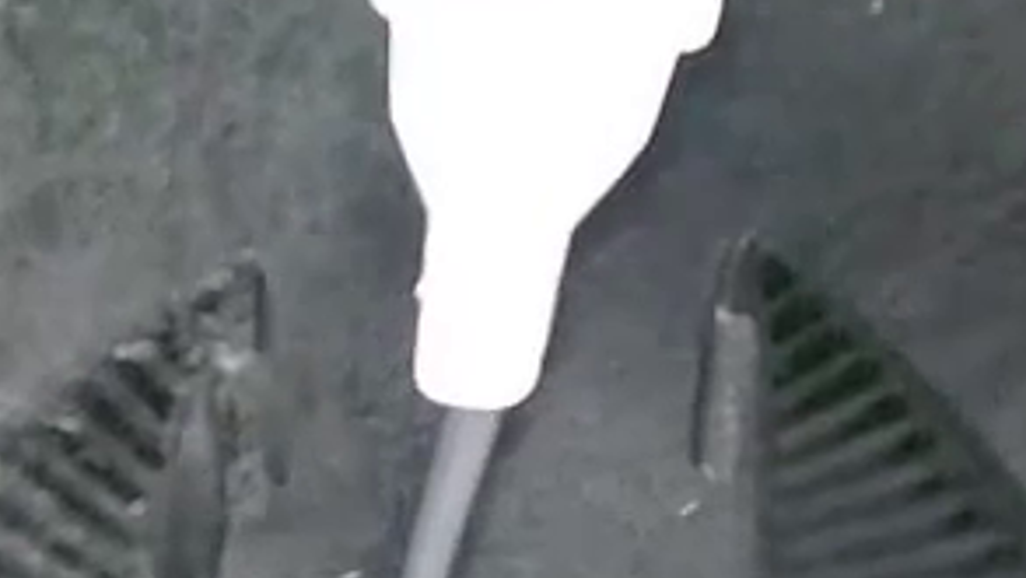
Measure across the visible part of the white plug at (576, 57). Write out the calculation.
Real size ~ 2.4 cm
Edge pixels: (390, 80), (706, 42)
Size in the image = sqrt((706 - 390)**2 + (80 - 42)**2) = 318 px
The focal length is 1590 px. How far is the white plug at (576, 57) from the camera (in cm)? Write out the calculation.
Distance from the camera = focal length * real size / size in the image = 1590 * 2.4 / 318 = 12.0 cm
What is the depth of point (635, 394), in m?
0.136
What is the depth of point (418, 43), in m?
0.114
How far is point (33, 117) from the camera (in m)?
0.125
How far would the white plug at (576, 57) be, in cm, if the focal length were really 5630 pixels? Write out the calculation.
Distance from the camera = focal length * real size / size in the image = 5630 * 2.4 / 318 = 42.5 cm
